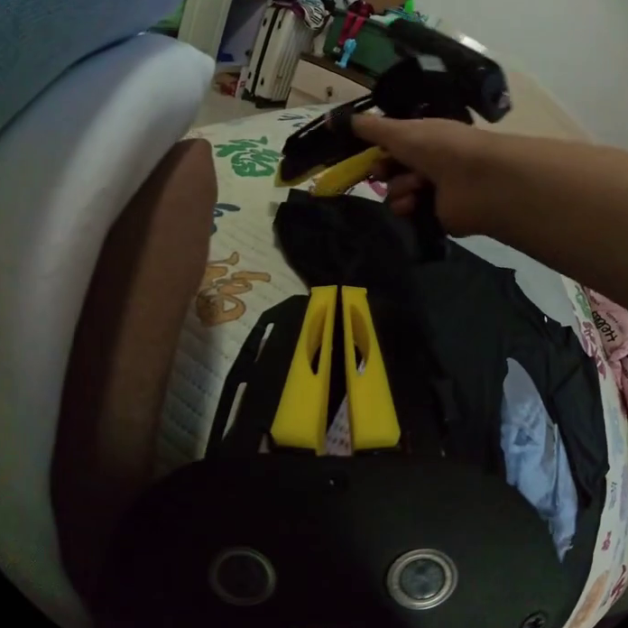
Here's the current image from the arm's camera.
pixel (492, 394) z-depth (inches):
10.5
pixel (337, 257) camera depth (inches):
10.8
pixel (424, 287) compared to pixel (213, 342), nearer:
pixel (213, 342)
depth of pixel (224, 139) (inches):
15.7
